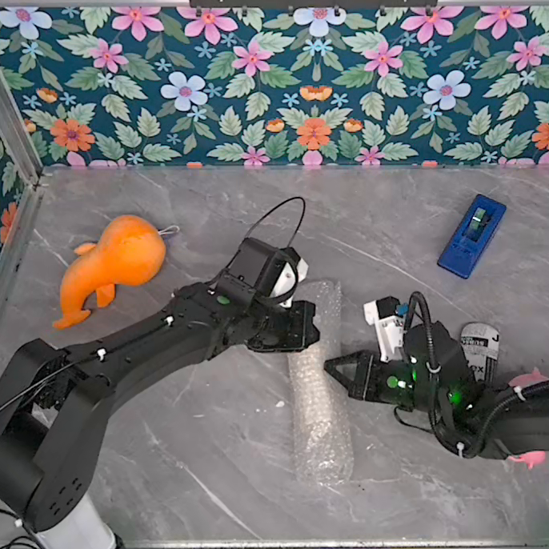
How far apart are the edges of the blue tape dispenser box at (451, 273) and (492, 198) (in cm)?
16.7
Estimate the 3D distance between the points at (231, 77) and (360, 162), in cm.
33.7
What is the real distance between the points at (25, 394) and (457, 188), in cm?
95.2
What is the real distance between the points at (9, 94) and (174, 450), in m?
0.73
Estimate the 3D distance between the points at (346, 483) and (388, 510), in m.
0.07
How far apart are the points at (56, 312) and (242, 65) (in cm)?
54.9
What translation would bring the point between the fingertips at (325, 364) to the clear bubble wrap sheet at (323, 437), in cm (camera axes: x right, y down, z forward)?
-0.7, 8.6, -6.2
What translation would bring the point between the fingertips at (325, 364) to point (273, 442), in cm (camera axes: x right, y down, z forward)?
-7.8, 11.7, 0.1
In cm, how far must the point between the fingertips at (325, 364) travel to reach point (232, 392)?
16.2
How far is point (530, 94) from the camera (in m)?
1.13
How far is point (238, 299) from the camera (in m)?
0.71
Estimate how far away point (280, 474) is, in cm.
84.3
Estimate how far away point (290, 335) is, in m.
0.79
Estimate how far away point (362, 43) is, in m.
1.05
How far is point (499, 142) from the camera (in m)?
1.22
